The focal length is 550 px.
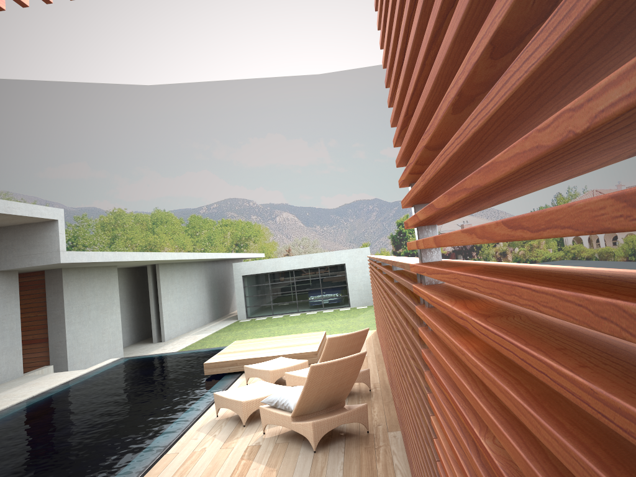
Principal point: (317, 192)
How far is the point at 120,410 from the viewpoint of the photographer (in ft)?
25.7

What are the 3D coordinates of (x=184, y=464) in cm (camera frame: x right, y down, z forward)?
(-129, 262, 529)

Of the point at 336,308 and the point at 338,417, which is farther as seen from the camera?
the point at 336,308

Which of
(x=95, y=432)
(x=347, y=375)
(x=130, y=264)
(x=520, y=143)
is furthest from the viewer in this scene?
(x=130, y=264)

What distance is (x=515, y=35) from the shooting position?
696 millimetres

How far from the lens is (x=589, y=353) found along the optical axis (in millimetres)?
645

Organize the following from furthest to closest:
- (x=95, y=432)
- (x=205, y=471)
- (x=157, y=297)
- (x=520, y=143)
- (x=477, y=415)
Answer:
(x=157, y=297), (x=95, y=432), (x=205, y=471), (x=477, y=415), (x=520, y=143)

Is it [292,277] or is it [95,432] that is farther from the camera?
[292,277]

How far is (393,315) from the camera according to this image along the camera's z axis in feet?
13.6

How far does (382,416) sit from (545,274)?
579 cm

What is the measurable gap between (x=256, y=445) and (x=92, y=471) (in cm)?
162

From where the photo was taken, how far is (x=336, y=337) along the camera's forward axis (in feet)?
22.6

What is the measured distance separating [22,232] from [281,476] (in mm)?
9330

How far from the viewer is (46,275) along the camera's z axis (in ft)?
47.1

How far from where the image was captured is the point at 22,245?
1166 centimetres

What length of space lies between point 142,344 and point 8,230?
34.7 feet

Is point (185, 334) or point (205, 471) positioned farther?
point (185, 334)

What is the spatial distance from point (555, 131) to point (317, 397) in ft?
17.6

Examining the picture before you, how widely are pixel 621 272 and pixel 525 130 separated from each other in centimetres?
28

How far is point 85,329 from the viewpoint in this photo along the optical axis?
1516cm

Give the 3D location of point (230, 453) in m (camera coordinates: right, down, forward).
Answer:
(-0.87, 2.59, 5.46)

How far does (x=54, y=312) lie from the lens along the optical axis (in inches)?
561

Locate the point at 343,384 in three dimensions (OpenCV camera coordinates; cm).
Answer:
(26, 196, 560)
